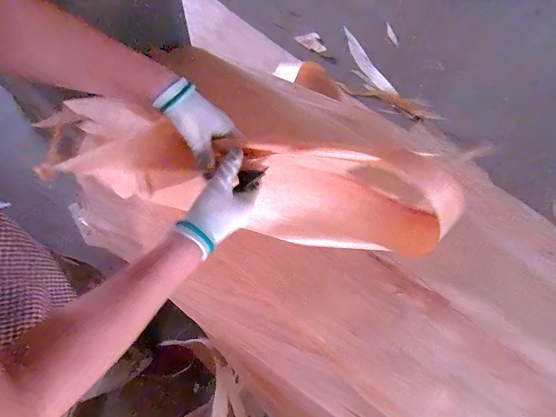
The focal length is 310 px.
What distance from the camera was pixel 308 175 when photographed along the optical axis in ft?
1.517

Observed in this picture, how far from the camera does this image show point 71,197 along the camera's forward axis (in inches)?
31.68

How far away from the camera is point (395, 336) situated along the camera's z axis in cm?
54.2

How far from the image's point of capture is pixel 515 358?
0.565 metres

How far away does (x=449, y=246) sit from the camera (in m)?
0.599

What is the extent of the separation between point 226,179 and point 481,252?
1.809 ft

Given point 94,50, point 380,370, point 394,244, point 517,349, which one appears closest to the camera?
point 94,50

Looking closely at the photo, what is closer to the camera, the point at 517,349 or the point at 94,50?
the point at 94,50

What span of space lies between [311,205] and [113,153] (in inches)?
11.62

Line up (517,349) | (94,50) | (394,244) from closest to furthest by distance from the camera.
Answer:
1. (94,50)
2. (394,244)
3. (517,349)

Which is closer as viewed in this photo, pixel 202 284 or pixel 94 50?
pixel 94 50

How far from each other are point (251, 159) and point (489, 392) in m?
0.577

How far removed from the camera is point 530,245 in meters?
0.676

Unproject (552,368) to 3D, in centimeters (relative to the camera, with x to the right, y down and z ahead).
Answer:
(50.9, 29.7, 56.9)

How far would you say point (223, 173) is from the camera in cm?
36.7

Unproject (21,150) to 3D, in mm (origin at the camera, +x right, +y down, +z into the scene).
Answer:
(-629, -143, 751)

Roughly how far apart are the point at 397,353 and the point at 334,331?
4.58 inches

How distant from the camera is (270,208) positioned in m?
0.492

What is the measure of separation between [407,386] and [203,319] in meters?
0.404

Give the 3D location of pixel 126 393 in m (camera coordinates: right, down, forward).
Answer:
(-0.455, 0.556, 0.919)

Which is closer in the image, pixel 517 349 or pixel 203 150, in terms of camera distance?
pixel 203 150

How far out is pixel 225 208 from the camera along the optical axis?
14.47 inches

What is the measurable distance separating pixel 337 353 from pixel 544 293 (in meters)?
0.467
